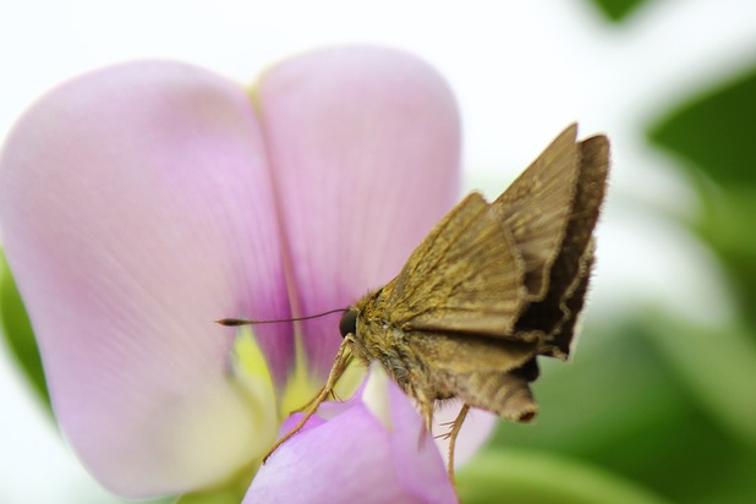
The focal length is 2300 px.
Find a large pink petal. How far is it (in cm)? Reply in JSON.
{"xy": [147, 269], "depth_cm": 11.7}
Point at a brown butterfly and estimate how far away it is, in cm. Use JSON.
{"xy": [485, 291], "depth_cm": 10.5}
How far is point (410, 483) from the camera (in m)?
0.109
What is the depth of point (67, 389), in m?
0.116
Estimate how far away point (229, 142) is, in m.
0.120
